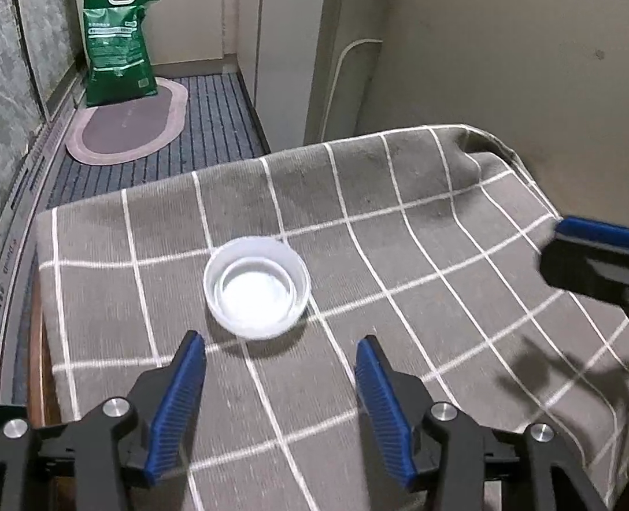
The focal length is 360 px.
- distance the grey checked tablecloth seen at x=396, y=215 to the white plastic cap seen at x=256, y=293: 8.3 centimeters
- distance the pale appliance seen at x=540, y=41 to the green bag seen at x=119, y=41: 120.7 centimeters
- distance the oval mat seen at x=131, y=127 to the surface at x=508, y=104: 103.3 centimeters
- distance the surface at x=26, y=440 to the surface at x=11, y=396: 62.7 centimeters
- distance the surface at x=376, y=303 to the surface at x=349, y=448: 6.2 centimeters
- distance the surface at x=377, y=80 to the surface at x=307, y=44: 12.5 centimeters
